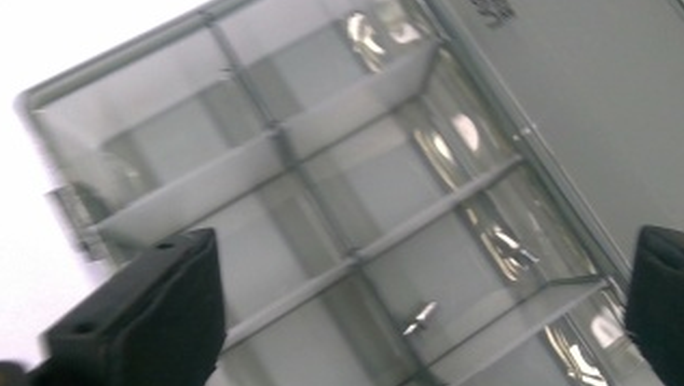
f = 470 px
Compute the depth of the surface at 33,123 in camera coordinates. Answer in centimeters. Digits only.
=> 15.5
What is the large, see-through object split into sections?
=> It is a clear plastic organizer box with compartments.
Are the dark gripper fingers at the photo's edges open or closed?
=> Open
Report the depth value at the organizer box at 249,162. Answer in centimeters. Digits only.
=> 16.2
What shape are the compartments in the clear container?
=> Rectangular
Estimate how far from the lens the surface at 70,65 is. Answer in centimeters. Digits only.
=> 20.4
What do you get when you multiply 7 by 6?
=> Multiplying 7 by 6 gives 42.
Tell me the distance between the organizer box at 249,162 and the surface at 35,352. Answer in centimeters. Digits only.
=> 10.6
